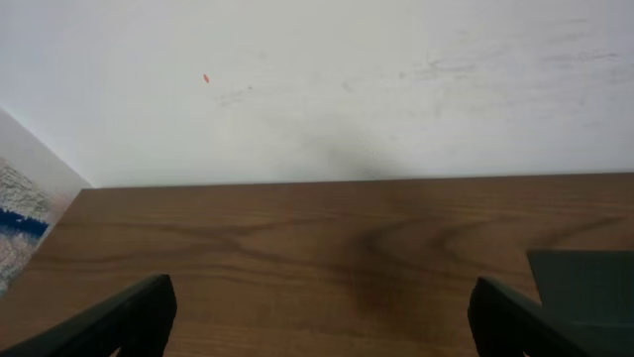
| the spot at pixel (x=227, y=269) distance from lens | 41.5 cm |
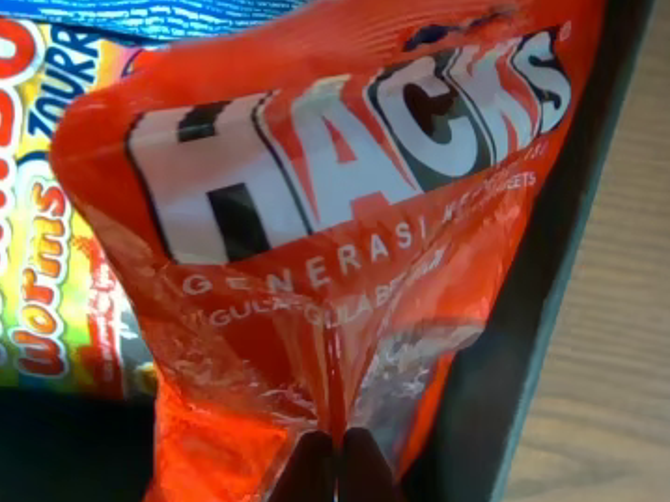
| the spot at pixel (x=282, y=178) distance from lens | 10.5 cm |
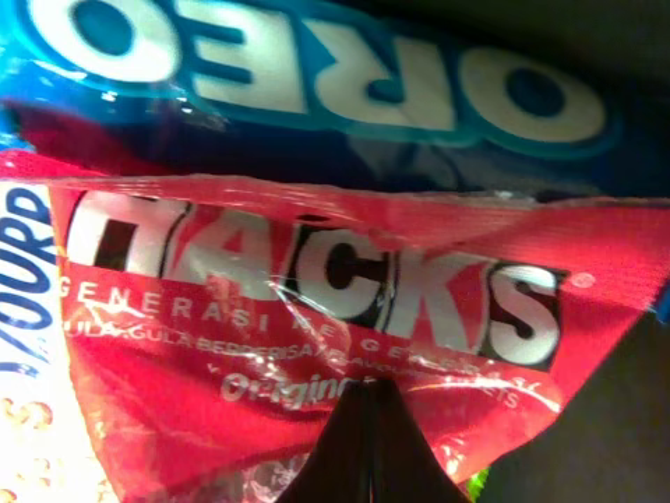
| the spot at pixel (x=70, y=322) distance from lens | 9.3 cm |
